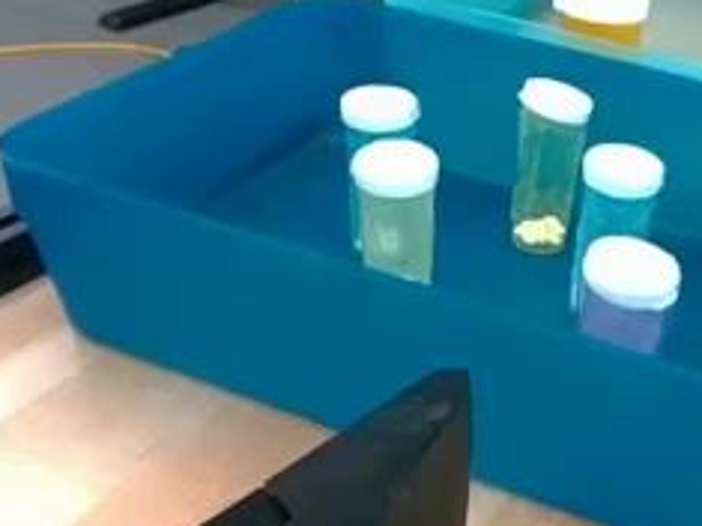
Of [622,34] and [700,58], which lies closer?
[622,34]

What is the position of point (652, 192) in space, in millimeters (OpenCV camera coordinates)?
(98, -23, 303)

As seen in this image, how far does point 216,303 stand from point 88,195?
0.155 ft

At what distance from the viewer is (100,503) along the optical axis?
28.8 centimetres

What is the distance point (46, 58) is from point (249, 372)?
2140 mm

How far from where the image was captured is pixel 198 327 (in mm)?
312

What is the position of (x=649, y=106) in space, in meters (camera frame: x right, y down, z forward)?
(0.121, -0.064, 0.377)

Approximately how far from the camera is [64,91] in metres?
2.168

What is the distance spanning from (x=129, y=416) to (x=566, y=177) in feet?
0.567

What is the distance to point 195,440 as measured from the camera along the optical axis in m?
0.308

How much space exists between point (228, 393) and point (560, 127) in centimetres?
14.7

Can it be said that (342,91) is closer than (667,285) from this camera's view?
No

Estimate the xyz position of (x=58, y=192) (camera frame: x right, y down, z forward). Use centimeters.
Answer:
(-8.3, -2.1, 30.9)

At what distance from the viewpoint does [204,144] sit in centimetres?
39.5

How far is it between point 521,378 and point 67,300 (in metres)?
0.161

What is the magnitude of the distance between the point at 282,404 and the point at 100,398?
0.058 m

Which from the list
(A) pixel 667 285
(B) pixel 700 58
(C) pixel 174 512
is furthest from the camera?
(B) pixel 700 58

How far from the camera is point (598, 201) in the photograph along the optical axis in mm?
309

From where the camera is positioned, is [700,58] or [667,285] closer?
[667,285]

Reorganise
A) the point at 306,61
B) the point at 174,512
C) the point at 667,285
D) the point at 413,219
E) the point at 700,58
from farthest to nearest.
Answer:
1. the point at 700,58
2. the point at 306,61
3. the point at 413,219
4. the point at 174,512
5. the point at 667,285

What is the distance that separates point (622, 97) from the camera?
0.382 meters

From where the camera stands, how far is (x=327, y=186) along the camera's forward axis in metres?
0.425

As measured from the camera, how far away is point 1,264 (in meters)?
0.381
